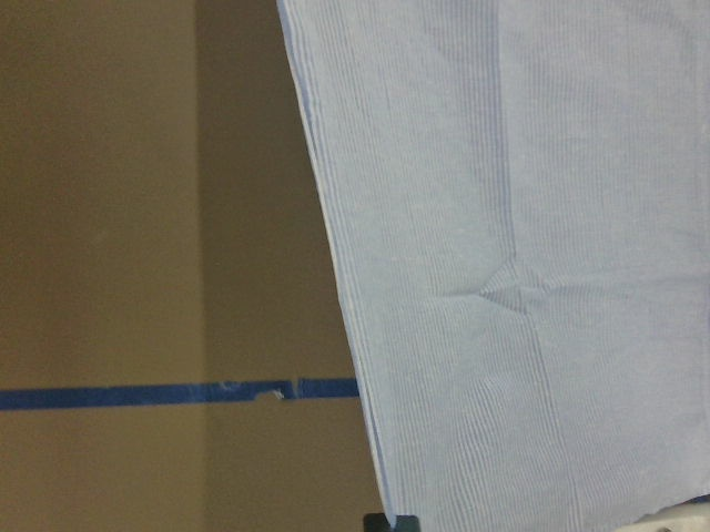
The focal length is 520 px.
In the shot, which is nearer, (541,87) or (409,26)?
(409,26)

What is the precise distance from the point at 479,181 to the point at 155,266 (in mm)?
161

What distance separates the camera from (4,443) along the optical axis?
237mm

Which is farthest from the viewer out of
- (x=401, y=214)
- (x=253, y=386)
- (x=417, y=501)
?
(x=253, y=386)

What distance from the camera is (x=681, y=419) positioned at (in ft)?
0.948

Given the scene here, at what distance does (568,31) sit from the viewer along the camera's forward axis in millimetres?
264

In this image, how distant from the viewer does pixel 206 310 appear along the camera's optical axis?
25.0 cm

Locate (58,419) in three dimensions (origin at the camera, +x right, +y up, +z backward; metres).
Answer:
(-0.139, -0.070, -0.241)

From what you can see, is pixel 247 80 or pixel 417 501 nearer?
pixel 417 501

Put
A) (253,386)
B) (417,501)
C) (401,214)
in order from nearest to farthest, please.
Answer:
(417,501) → (401,214) → (253,386)

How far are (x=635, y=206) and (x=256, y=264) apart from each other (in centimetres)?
20.6

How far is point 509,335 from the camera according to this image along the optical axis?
256mm

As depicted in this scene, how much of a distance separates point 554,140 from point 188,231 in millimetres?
190

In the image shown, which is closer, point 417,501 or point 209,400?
point 417,501

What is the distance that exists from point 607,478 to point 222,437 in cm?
19.6

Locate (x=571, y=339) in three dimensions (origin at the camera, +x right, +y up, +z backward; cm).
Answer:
(11.3, -3.7, -27.0)

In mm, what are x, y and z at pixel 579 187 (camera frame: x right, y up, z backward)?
(118, 43, -272)

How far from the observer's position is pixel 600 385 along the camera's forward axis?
27.4 centimetres

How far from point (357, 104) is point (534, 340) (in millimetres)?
145

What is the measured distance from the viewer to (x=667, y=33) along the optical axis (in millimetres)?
279

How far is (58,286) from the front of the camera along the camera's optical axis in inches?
9.38

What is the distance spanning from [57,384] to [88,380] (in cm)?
1.4

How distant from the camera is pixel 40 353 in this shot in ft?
0.782
